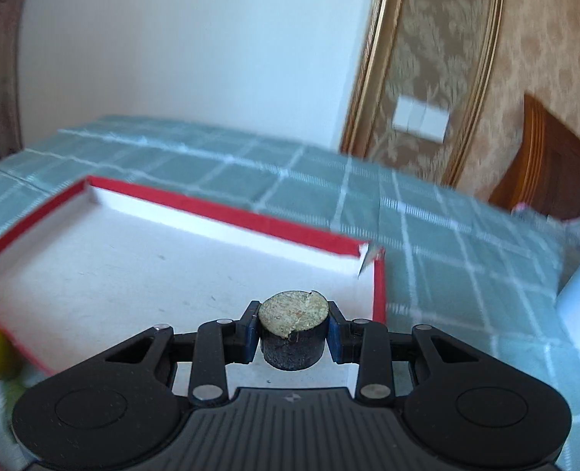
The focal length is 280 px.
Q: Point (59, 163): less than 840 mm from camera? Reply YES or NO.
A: YES
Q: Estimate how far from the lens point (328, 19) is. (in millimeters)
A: Looks like 618 mm.
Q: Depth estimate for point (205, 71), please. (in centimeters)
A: Its depth is about 70 cm.
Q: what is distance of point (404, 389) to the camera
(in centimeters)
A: It's about 15 cm away.
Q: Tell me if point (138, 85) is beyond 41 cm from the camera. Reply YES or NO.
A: YES
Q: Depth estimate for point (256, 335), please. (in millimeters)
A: Looks like 111 mm.
